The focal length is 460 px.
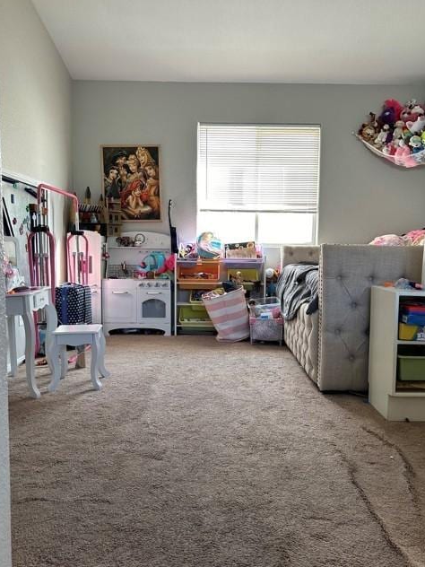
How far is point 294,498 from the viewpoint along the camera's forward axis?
5.11 ft

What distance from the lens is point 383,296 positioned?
94.7 inches

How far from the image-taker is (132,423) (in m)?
2.26

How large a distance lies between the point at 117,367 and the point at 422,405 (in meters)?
2.09

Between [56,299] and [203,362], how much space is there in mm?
1323

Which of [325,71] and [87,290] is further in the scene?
[325,71]

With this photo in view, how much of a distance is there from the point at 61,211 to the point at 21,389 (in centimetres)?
230

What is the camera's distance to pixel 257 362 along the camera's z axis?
3602mm

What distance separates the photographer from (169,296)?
4792mm

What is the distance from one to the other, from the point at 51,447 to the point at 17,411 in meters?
0.56

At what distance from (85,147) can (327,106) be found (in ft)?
8.75

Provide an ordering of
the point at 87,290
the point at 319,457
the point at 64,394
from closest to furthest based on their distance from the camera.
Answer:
the point at 319,457, the point at 64,394, the point at 87,290

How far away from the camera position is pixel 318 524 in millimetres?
1403

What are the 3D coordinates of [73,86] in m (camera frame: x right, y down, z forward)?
(-1.50, -2.11, 5.04)

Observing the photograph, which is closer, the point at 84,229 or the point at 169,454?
the point at 169,454

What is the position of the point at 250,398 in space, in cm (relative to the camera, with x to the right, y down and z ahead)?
(22, 68, 267)

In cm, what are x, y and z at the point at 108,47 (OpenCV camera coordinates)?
(-99, -223, 443)

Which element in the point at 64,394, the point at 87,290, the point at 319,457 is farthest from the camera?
the point at 87,290

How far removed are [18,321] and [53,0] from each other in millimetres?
2557

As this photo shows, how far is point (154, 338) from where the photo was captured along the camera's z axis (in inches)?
180

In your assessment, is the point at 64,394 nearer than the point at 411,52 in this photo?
Yes

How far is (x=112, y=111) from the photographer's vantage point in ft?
16.6

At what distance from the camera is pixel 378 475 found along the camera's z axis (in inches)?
67.8
